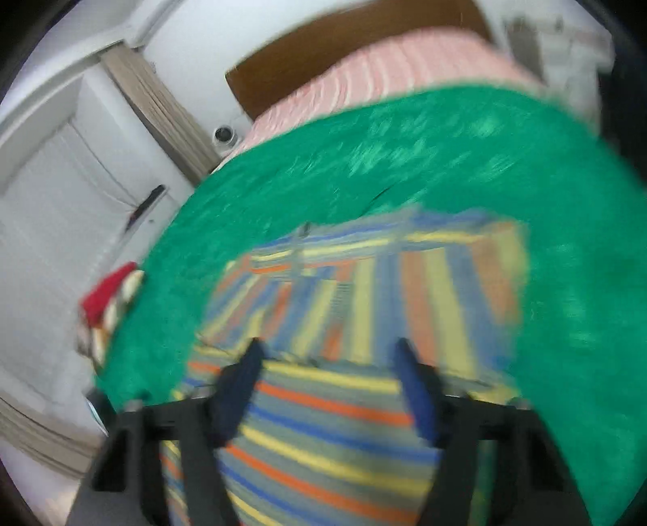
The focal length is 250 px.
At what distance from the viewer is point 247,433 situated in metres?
0.21

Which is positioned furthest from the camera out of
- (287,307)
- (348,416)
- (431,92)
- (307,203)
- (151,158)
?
(151,158)

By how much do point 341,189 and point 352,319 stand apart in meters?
0.25

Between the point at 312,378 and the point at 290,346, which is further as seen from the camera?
the point at 290,346

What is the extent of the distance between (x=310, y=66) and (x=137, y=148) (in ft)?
5.65

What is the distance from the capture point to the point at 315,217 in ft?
1.28

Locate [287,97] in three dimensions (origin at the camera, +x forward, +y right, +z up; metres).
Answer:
(1.384, -0.274, 1.238)

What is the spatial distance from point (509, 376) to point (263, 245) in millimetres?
389

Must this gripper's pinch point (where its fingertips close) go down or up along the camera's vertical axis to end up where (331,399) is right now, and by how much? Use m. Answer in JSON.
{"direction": "down", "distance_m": 0.071}

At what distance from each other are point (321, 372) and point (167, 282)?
50.3cm

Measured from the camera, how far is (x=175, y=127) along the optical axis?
1698mm

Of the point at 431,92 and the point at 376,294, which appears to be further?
the point at 431,92

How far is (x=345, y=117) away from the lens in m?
0.70

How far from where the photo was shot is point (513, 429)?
52 millimetres

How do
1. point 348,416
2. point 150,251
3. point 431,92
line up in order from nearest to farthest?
point 348,416
point 431,92
point 150,251

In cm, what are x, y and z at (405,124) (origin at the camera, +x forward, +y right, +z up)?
(48.7, 18.4, 35.9)

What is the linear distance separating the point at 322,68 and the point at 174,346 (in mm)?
1645

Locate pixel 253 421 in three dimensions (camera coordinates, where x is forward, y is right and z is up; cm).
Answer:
(21.4, -7.4, -14.5)

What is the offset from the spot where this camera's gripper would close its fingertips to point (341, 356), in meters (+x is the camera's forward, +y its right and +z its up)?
(0.095, 0.012, -0.038)

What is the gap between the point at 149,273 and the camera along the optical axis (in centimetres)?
65.8

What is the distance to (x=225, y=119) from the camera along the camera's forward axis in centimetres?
176.8

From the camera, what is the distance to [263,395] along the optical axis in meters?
0.23

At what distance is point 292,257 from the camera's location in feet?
1.16

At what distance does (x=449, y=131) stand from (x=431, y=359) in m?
0.43

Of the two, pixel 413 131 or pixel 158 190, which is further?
pixel 158 190

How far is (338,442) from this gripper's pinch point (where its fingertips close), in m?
0.11

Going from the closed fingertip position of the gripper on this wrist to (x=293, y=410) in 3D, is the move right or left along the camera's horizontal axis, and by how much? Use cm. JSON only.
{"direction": "left", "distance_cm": 3.2}
